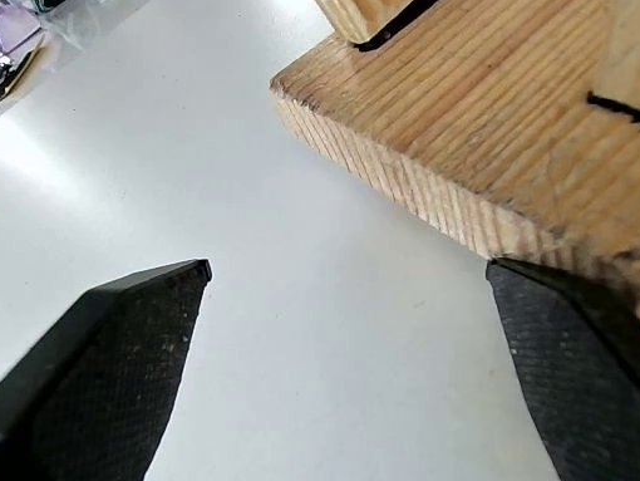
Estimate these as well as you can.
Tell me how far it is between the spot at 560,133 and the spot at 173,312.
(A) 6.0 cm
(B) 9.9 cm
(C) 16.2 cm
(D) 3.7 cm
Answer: B
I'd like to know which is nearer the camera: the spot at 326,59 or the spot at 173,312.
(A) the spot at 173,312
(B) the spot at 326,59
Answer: A
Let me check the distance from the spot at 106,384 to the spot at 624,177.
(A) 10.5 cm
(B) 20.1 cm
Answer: A
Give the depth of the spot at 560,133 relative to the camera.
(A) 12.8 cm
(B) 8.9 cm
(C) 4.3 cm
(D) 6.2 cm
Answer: B
